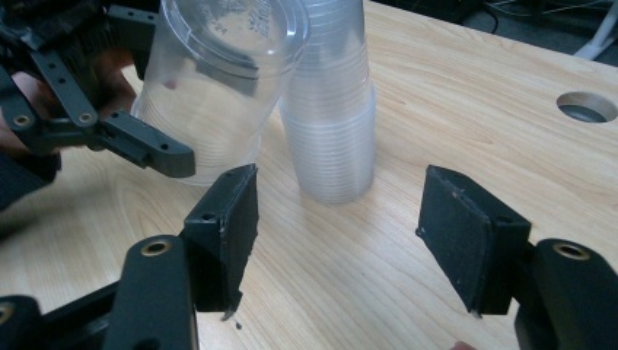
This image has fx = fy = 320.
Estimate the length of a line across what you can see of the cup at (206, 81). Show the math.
Actual size ≈ 5.5 cm
Edges: (147, 66), (275, 100)
Size in pixels = √((275 - 147)² + (100 - 66)²) = 132 px
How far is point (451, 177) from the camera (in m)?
0.090
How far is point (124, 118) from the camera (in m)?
0.139
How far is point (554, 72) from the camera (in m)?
0.356
